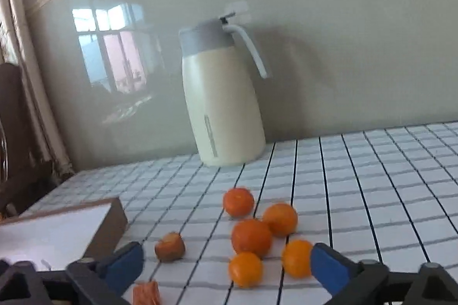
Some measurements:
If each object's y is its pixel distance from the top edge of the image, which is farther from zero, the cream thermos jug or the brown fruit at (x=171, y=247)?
The brown fruit.

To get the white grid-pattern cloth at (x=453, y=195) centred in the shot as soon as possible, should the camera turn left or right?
Right.

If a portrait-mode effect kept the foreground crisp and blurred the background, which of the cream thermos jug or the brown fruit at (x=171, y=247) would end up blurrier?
The cream thermos jug.

